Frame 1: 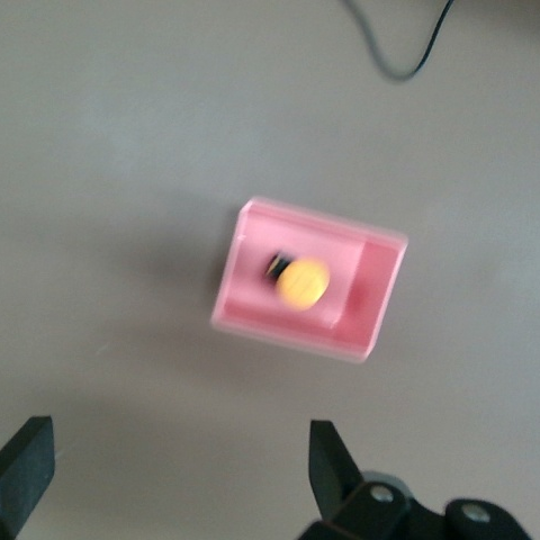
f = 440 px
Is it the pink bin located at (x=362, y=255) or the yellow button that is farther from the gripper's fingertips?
pink bin
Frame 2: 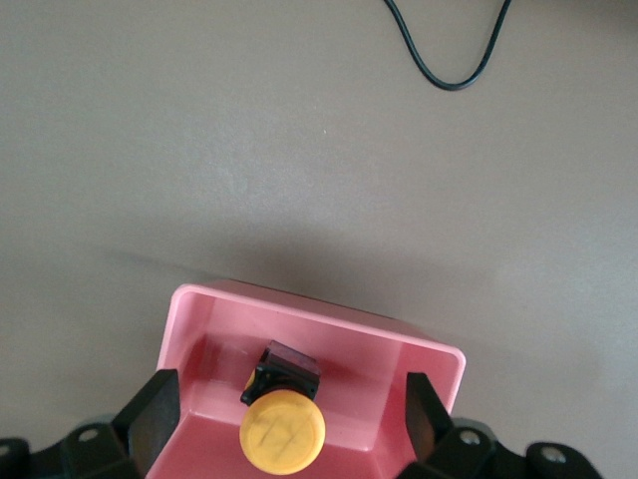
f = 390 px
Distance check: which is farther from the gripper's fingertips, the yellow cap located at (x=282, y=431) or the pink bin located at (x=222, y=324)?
pink bin
